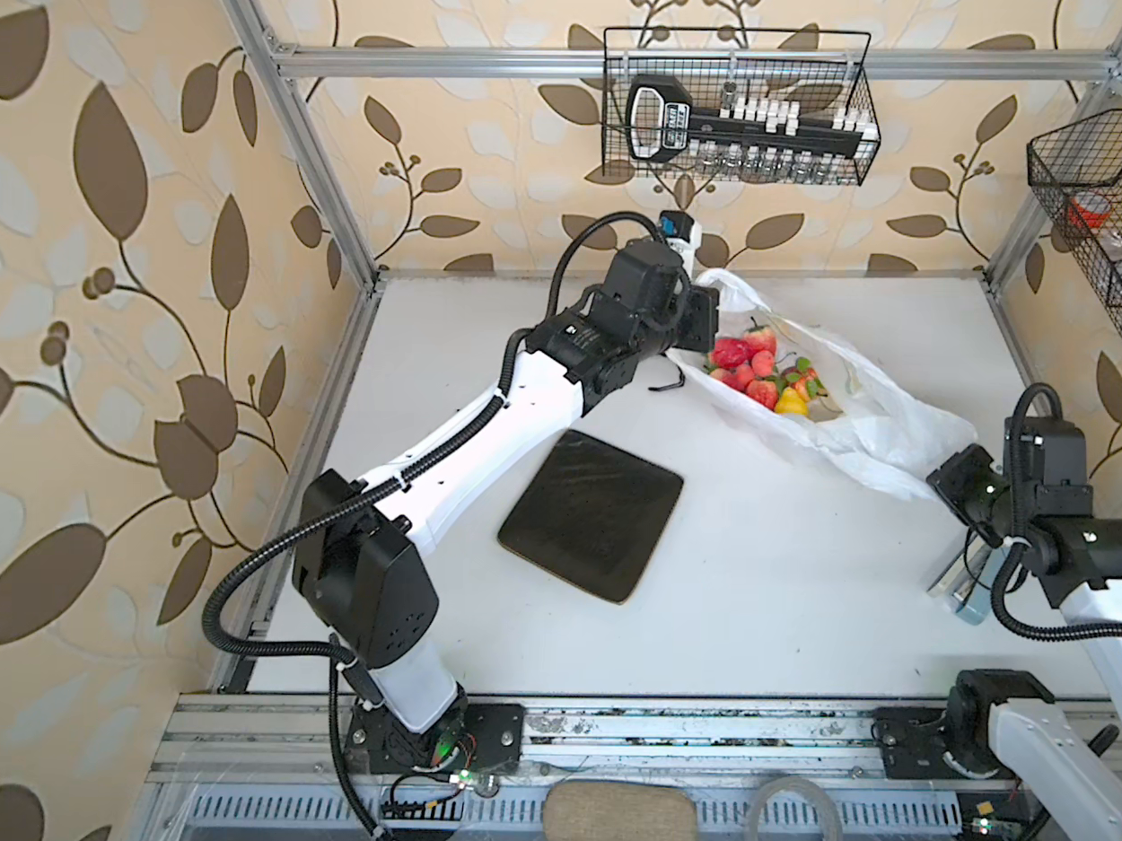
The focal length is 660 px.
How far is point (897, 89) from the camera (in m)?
0.98
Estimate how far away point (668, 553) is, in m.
0.91
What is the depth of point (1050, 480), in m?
0.58
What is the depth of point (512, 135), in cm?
103.8
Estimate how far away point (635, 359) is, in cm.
59.3
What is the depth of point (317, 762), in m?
0.74
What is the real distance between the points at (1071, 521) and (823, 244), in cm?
74.6
